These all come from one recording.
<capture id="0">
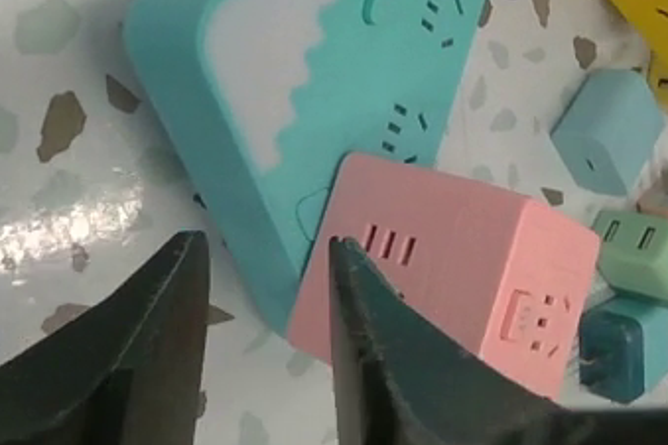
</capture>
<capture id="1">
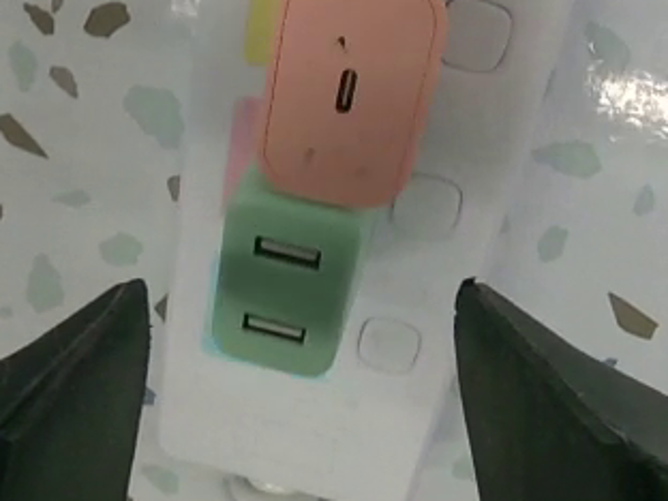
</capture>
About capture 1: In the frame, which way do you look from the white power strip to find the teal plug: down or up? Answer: up
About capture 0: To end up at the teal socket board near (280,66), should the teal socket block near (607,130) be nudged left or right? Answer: left
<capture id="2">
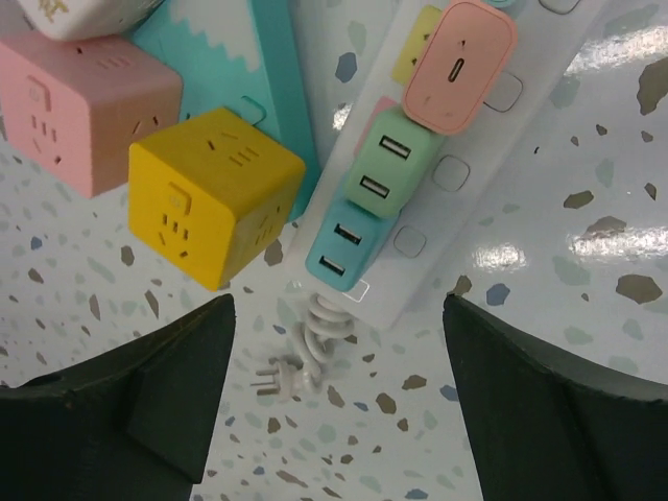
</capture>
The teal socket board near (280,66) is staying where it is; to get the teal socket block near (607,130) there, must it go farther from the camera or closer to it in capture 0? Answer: closer
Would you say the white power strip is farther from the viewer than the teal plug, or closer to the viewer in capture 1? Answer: farther
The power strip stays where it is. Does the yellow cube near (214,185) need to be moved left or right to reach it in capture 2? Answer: right
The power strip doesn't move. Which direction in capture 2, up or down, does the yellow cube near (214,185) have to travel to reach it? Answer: up
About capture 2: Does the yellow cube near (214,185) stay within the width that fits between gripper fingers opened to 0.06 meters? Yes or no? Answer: no
